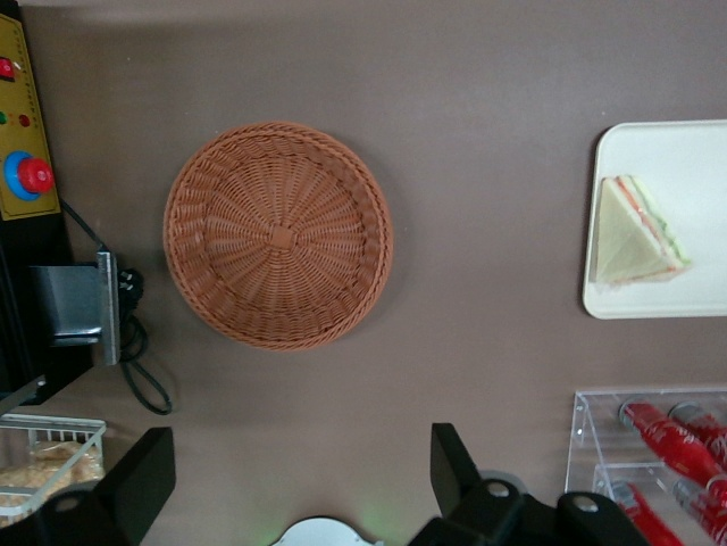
Question: How far do you reckon the cream tray seen at 682,159 is from the surface at 164,198? If something is missing from the image, reply 'missing'.
Answer: roughly 69.2 centimetres

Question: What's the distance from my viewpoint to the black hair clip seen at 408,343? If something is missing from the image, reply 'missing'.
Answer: missing

Question: distance from camera to the red button seen at 25,175? If something is missing from the image, reply 'missing'.
Answer: roughly 51.6 centimetres

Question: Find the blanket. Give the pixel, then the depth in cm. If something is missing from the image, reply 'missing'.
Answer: missing

